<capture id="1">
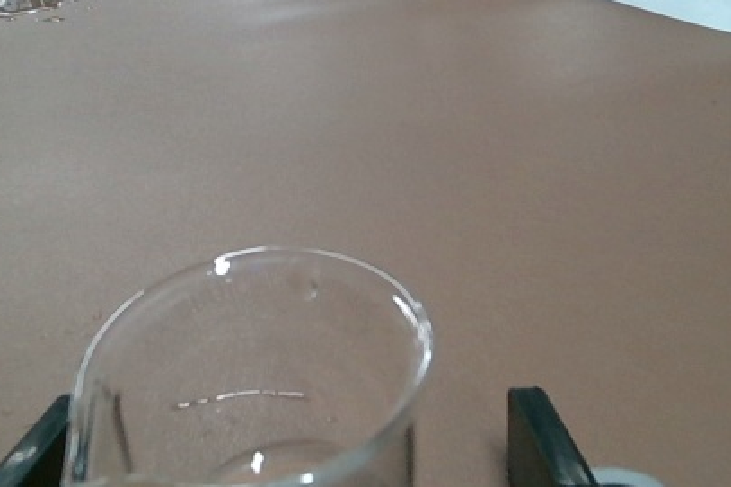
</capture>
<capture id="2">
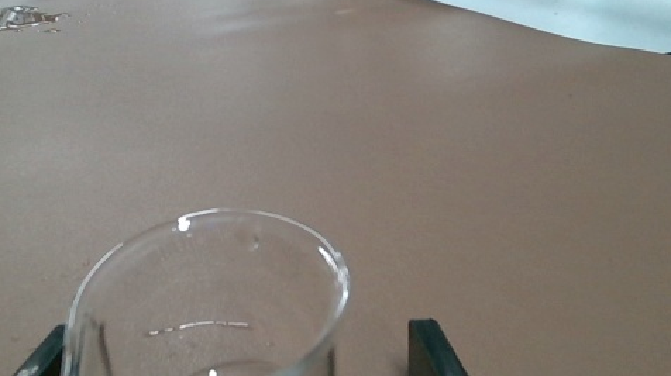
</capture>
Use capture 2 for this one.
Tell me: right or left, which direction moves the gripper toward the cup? Left.
